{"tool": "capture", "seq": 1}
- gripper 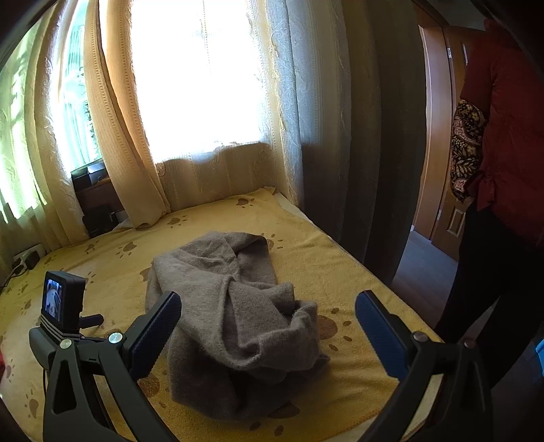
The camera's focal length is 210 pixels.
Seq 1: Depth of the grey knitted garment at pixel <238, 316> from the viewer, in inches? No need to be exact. about 7 inches
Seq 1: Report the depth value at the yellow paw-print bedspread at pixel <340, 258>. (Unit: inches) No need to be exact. about 14 inches
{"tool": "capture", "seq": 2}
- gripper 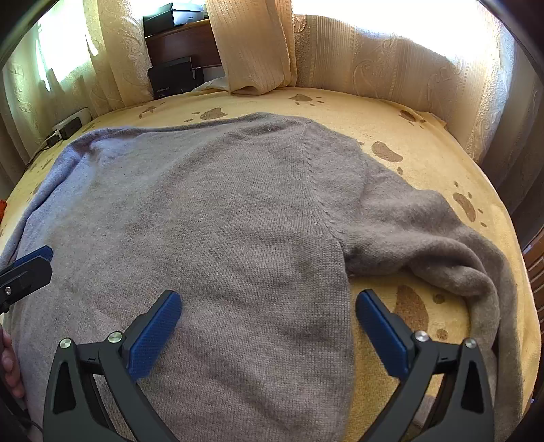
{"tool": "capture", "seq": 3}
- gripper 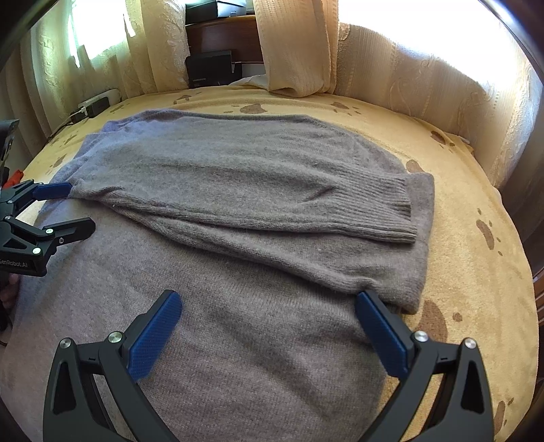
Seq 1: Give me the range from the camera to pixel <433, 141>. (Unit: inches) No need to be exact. about 44 inches
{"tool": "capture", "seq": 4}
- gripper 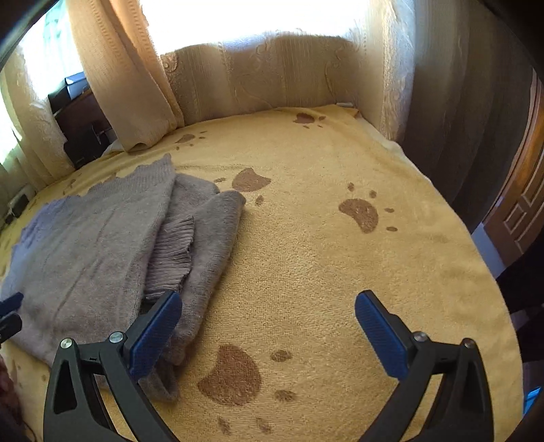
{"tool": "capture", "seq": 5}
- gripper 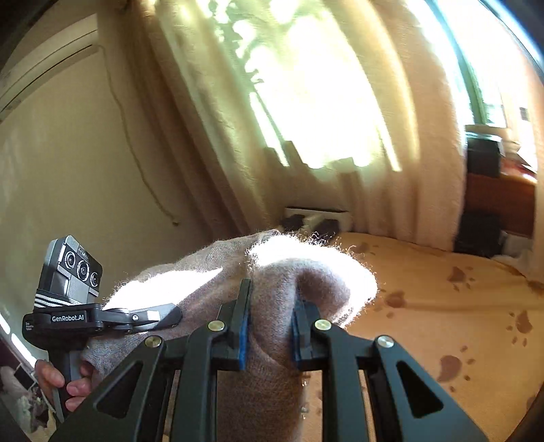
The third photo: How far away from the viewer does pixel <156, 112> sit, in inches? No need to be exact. about 10 inches
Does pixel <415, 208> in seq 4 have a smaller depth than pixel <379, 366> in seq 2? no
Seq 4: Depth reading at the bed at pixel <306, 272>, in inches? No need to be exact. about 6 inches
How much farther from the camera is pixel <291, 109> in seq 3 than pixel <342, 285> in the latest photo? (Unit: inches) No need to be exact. 7 inches
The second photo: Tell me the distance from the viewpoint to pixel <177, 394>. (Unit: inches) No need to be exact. about 3 inches
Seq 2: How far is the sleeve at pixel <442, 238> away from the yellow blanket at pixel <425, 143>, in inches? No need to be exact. about 9 inches
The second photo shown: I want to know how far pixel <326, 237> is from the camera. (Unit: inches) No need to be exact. about 5 inches
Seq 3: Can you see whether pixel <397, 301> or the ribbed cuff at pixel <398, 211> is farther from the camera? the ribbed cuff at pixel <398, 211>
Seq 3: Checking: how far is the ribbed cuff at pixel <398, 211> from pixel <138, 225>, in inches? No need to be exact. about 8 inches
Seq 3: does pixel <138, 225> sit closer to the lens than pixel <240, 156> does yes
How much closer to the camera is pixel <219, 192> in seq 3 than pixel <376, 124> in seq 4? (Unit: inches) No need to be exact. 6 inches
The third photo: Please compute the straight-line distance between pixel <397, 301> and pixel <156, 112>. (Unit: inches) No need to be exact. about 15 inches
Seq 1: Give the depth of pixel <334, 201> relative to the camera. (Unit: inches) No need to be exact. about 27 inches
